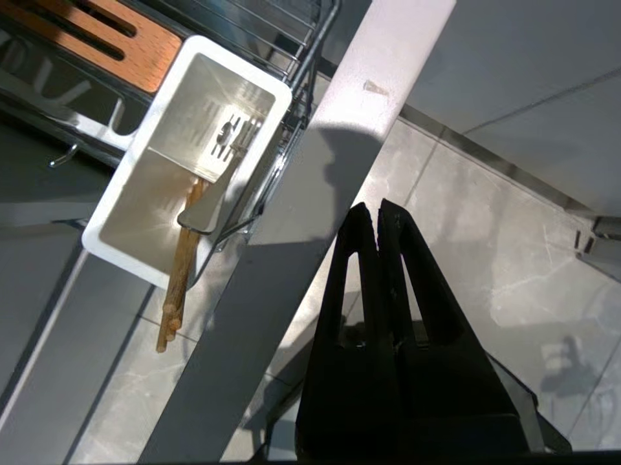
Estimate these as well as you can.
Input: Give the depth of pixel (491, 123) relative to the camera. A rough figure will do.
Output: Its depth is about 26 in.
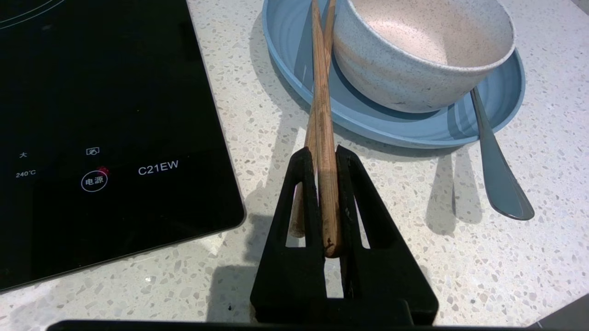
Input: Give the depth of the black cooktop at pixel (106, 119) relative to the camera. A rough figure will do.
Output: Its depth is about 7 in.
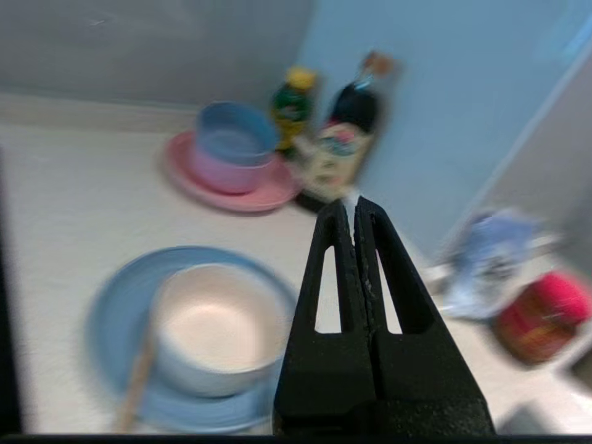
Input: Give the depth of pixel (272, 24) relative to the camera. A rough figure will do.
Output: Its depth is about 26 in.
